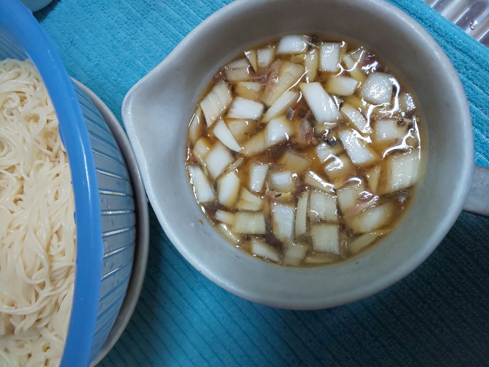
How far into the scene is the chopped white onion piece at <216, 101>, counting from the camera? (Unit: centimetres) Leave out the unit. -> 21.1
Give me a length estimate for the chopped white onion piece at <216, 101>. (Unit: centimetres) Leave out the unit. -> 2.2
